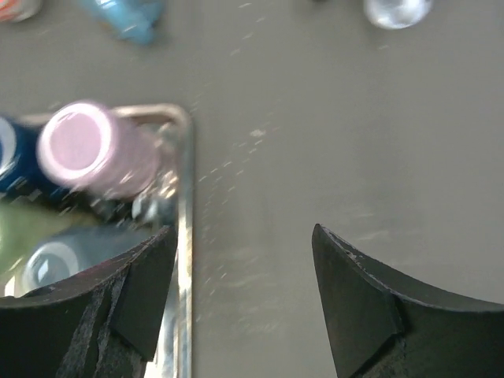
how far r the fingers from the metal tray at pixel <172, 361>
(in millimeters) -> 265
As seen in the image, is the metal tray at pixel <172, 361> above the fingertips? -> no
